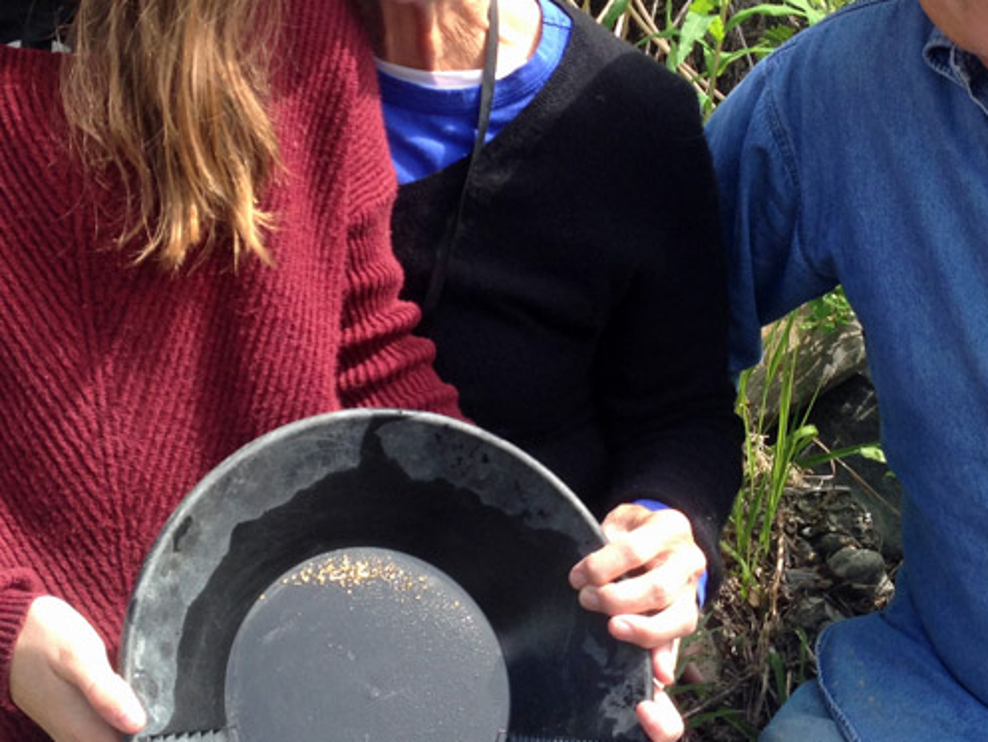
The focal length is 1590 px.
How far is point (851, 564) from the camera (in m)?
2.811
